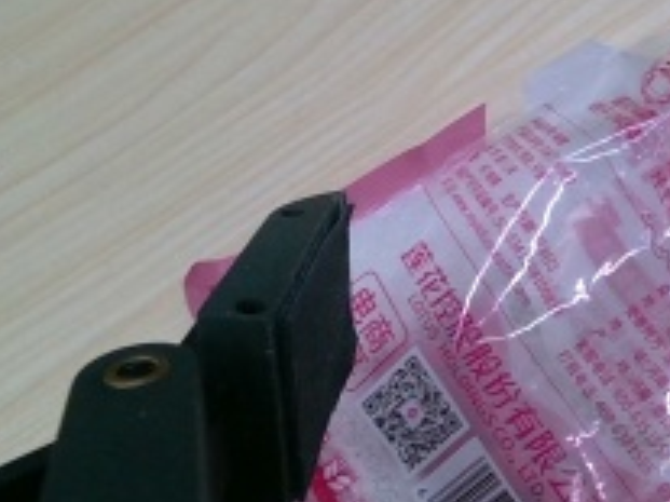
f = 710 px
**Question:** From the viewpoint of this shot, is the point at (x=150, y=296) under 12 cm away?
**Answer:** no

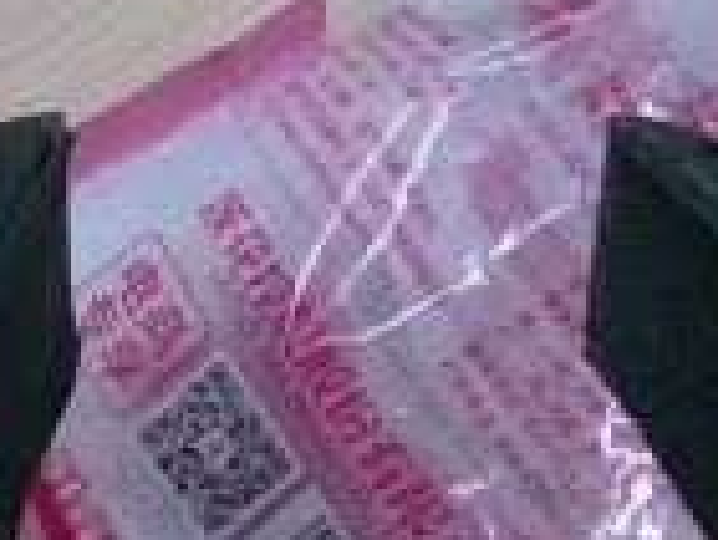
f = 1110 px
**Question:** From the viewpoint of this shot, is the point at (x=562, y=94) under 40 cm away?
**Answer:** yes

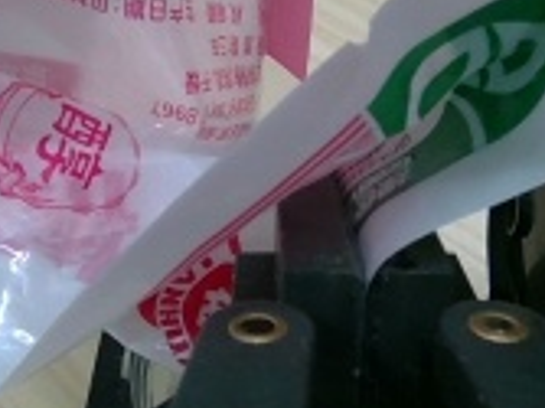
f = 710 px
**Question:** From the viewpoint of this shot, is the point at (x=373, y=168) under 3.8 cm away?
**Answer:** no

